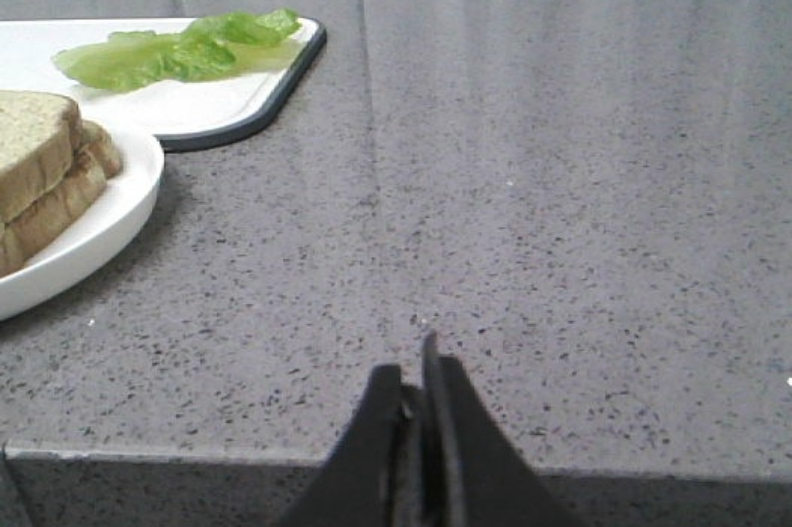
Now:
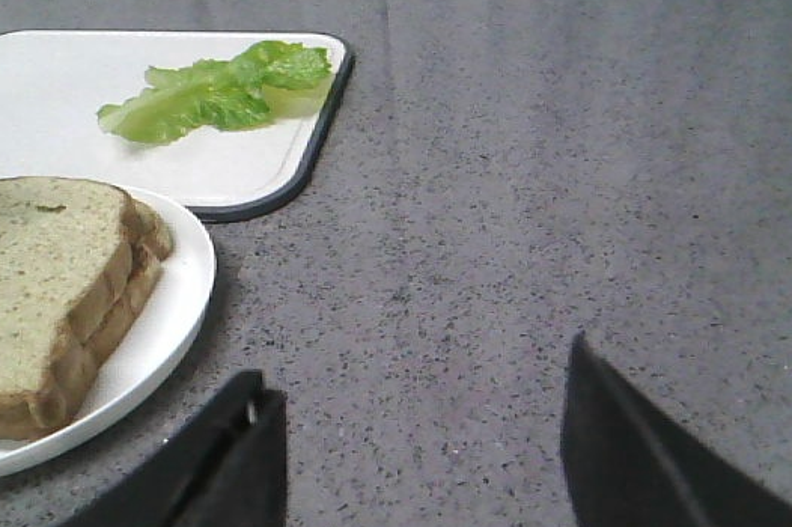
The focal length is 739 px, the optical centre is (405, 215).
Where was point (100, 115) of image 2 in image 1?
[54, 57]
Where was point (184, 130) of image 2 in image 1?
[145, 81]
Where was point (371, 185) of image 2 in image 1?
[340, 122]
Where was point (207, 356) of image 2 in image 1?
[149, 253]
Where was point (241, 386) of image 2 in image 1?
on the gripper
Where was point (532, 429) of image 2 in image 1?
[512, 301]
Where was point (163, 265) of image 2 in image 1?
[110, 182]
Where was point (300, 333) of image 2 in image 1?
[255, 232]
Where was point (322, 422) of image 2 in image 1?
[275, 301]
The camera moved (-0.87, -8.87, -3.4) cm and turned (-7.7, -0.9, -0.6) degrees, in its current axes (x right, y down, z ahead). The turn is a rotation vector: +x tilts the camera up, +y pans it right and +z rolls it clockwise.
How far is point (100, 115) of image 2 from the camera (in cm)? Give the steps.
In image 1: (54, 57)
Lens distortion: small
With the camera's turn undone = (54, 57) rotated by (7.7, 0.9, 0.6) degrees = (57, -53)
Parallax in y = -53 − 115 = -168 px
Pixels from centre = -53 − 215 = -268 px
Depth = (focal length × move down − pixels from centre × move ahead) ÷ parallax = (739 × (-8.87) − (-268) × (-3.4)) ÷ (-168) = (-6554.93 − 911.2) ÷ (-168) = -7466.13 ÷ (-168) = 44.4 cm
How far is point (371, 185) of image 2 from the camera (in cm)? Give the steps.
In image 1: (340, 122)
Lens distortion: small
With the camera's turn undone = (340, 122) rotated by (7.7, 0.9, 0.6) degrees = (352, 18)
Parallax in y = 18 − 185 = -167 px
Pixels from centre = 18 − 215 = -197 px
Depth = (focal length × move down − pixels from centre × move ahead) ÷ parallax = (739 × (-8.87) − (-197) × (-3.4)) ÷ (-167) = (-6554.93 − 669.8) ÷ (-167) = -7224.73 ÷ (-167) = 43.3 cm
